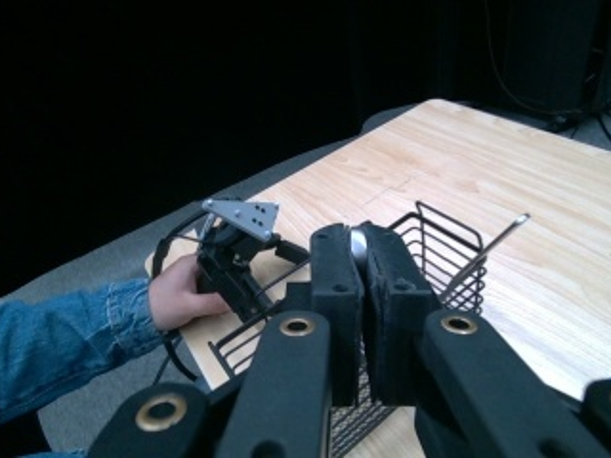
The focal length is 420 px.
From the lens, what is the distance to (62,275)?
1.591 metres

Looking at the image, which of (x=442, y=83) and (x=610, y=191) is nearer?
(x=610, y=191)

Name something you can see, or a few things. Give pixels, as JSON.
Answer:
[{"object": "basket", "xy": [449, 237]}]

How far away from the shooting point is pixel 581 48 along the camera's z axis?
55.02 inches

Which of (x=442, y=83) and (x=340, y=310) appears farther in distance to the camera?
(x=442, y=83)

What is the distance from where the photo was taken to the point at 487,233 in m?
0.493

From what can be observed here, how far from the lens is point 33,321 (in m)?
0.421

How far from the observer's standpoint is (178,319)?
0.451m

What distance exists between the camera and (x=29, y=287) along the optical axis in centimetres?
157.5

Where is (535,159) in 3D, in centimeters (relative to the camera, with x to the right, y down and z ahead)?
(32.8, -9.9, 57.9)

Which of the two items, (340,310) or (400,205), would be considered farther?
(400,205)

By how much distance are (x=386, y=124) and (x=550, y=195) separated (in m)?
0.312

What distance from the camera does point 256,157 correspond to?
5.195ft

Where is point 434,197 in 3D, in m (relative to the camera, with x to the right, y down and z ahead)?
(0.177, -0.043, 0.565)

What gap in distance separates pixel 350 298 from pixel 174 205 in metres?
1.590

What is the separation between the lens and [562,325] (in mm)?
384

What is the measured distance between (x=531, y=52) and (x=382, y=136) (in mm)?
1164

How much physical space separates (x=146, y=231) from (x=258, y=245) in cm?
136.8
